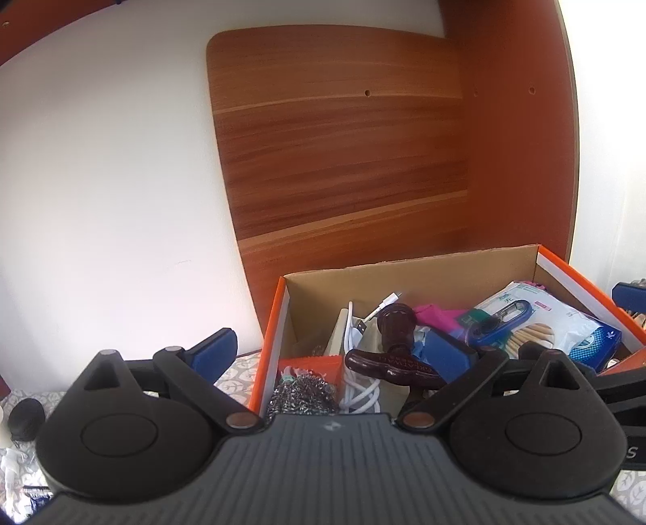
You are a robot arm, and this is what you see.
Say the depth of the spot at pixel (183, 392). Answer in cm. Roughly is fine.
7 centimeters

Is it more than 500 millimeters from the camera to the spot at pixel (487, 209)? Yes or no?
no

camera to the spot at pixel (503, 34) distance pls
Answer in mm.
240 millimeters

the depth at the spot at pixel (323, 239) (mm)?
342 millimeters

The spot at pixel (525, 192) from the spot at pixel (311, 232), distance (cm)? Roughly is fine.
28 centimeters

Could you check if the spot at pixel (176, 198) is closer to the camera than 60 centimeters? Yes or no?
yes

